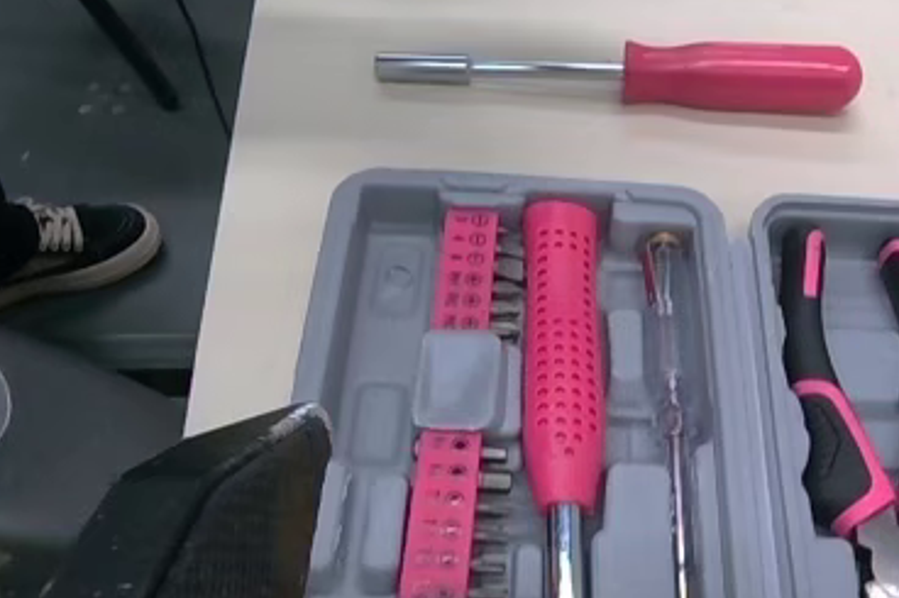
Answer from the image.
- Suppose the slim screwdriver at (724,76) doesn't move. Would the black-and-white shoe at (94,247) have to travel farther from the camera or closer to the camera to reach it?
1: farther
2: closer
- 2
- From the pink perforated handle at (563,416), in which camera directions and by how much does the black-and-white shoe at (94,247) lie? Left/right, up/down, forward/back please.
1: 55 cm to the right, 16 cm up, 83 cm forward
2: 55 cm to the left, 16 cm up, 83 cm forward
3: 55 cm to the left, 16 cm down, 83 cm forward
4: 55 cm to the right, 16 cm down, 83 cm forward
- 2
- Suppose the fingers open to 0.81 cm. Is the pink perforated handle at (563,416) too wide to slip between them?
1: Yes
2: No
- 1
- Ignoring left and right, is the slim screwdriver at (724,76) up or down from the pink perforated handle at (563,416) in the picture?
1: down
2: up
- 2
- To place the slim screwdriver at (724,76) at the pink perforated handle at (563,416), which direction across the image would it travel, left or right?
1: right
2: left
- 2
